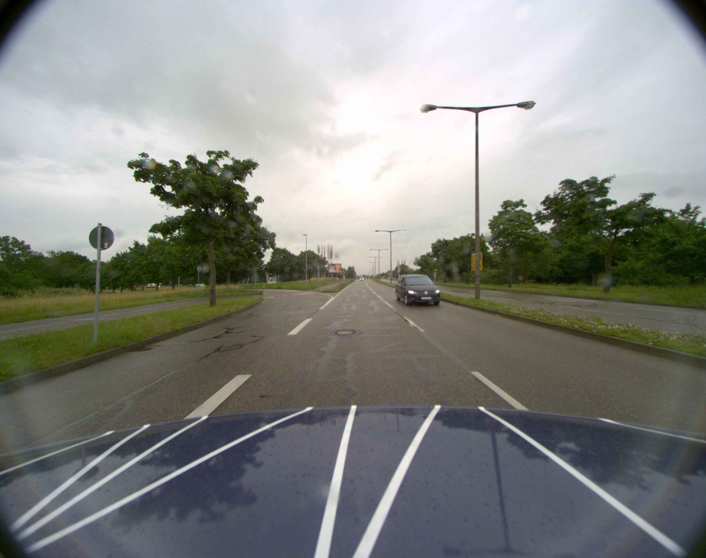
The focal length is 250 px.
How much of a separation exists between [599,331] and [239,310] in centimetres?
1480

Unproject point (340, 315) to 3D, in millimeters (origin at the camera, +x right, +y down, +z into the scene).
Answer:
(-675, 1589, 11647)

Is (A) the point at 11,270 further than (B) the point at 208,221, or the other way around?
(A) the point at 11,270

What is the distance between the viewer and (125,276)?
227ft

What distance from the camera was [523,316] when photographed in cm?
846

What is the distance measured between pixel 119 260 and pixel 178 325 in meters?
93.7

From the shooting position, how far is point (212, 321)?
1050 centimetres

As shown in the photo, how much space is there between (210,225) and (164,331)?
763 cm

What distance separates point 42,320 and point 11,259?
75.9 m

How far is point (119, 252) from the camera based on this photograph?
77.8 metres

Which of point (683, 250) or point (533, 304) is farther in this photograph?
point (683, 250)

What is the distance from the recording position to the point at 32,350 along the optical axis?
18.0ft

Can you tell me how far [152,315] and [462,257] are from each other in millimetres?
44095

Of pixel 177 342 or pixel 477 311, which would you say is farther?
pixel 477 311

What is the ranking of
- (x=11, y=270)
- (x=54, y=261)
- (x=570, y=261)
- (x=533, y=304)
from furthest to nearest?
(x=54, y=261)
(x=11, y=270)
(x=570, y=261)
(x=533, y=304)

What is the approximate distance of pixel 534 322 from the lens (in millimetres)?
7611

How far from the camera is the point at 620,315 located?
10.6 meters

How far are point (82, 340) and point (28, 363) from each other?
1.56 meters

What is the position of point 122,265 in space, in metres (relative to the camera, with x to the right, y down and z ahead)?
(-70.09, -4.99, 74.84)

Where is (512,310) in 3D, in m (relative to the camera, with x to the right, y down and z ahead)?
(6.22, 1.14, 9.76)

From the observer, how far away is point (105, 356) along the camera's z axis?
5.66 metres

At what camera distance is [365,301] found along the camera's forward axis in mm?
17817

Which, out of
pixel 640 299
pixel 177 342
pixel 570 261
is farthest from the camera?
pixel 570 261
